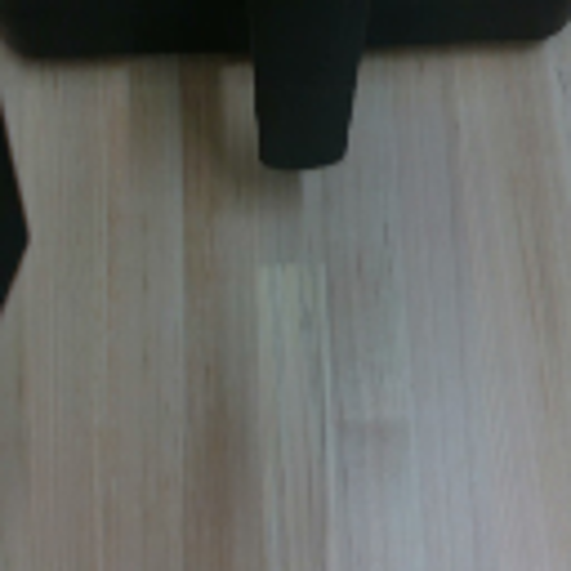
In this image, the depth of pixel (492, 216) is roughly 254 millimeters.
The pale wooden tabletop at pixel (292, 426) lies at roughly 237 millimeters from the camera.
In this image, the depth of pixel (82, 73) is roughly 261 millimeters.
Pixel (144, 207) and pixel (492, 216) are 159 millimeters apart.
The distance from the camera to pixel (113, 301) is 244 millimeters.
